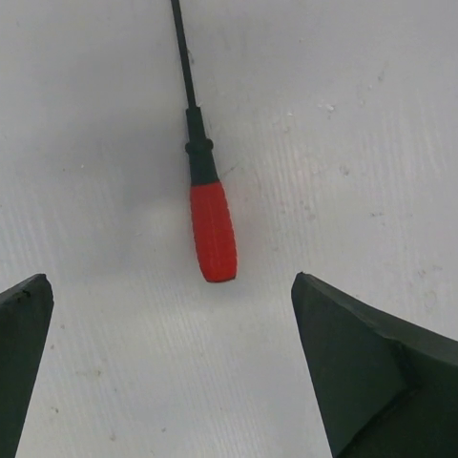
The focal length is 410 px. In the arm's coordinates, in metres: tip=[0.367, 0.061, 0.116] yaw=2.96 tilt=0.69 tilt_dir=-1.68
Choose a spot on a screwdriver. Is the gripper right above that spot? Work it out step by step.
Screwdriver: pixel (214, 238)
Spot straight below the gripper: (185, 229)
Offset right in the image ≈ 0.017 m
Offset up in the image ≈ -0.001 m
Image right, in the arm's axes = (cos(yaw), sin(yaw)) = (cos(2.96), sin(2.96)) = (-0.984, 0.181)
Image up, in the arm's axes = (-sin(yaw), cos(yaw)) = (-0.181, -0.984)
Move = offset right × image right + offset up × image up = 0.017 × (-0.984, 0.181) + (-0.001) × (-0.181, -0.984) = (-0.017, 0.004) m
New position = tip + move = (0.367, 0.061) + (-0.017, 0.004) = (0.350, 0.065) m
Distance to move = √((-0.017)² + 0.004²) = 0.017 m
Lined up (within 0.02 m)? 0.017 < 0.02, so yes
